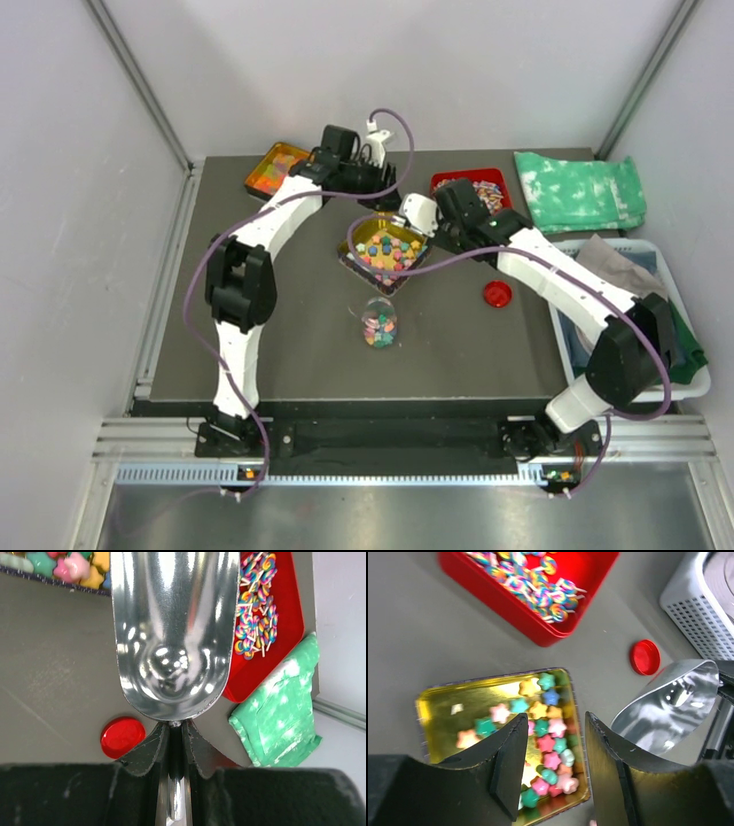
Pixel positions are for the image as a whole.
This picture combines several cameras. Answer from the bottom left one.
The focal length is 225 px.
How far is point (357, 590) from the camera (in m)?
0.399
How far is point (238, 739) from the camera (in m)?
0.494
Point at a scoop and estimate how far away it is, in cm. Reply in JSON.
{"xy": [174, 638], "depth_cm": 11.5}
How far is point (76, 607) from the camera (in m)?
0.241
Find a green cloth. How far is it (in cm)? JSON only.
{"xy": [280, 717], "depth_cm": 50.2}
